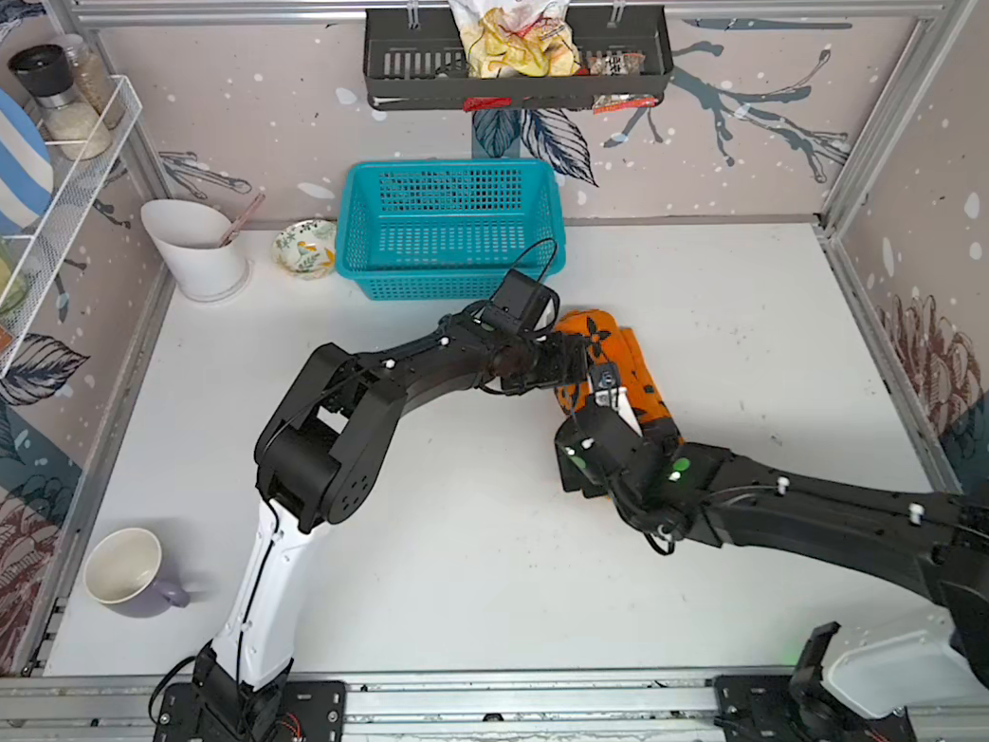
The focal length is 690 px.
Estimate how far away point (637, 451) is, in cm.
66.4
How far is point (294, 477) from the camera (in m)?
0.573
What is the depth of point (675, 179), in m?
1.235
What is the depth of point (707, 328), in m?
1.089
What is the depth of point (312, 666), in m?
0.797
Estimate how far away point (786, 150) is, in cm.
120.2
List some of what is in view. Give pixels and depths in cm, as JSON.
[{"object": "small patterned bowl", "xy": [307, 250], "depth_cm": 118.7}, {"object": "white mug", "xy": [119, 577], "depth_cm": 81.9}, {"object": "white ceramic utensil cup", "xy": [198, 242], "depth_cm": 110.8}, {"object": "teal plastic basket", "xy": [407, 230], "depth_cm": 123.5}]
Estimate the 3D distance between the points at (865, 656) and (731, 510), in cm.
18.1
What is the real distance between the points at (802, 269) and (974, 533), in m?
0.779
